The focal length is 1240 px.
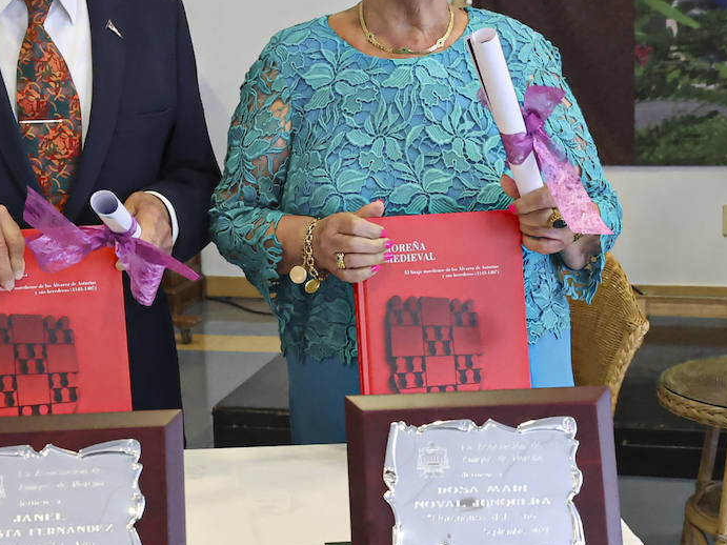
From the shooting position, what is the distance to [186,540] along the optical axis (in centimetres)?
129

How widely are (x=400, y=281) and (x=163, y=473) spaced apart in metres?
0.38

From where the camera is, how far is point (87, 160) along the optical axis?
1565mm

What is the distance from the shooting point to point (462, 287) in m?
1.35

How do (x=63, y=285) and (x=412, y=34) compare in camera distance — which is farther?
(x=412, y=34)

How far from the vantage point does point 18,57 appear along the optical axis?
5.25 ft

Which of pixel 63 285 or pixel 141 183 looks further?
pixel 141 183

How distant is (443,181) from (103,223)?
0.47 metres

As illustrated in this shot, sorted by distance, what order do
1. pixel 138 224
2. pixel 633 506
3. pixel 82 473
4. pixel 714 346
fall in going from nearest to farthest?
1. pixel 82 473
2. pixel 138 224
3. pixel 633 506
4. pixel 714 346

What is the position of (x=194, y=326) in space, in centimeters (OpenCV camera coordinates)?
(-89, 28, 646)

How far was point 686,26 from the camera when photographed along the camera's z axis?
6.30m

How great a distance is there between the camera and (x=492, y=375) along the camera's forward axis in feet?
4.44

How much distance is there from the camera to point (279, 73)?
1.71 m

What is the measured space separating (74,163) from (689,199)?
17.4ft

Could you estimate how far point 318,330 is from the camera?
1.71 m

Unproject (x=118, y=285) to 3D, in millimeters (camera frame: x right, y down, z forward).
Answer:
(-252, 13, 1268)

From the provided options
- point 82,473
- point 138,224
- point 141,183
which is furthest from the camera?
point 141,183

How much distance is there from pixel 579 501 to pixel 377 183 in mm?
620

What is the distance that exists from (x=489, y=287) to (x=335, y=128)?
41 cm

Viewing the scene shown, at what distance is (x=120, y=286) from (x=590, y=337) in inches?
82.6

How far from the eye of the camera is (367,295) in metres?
1.35

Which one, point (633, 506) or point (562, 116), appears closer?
point (562, 116)

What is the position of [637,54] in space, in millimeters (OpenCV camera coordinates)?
(1410, -1126, 6354)
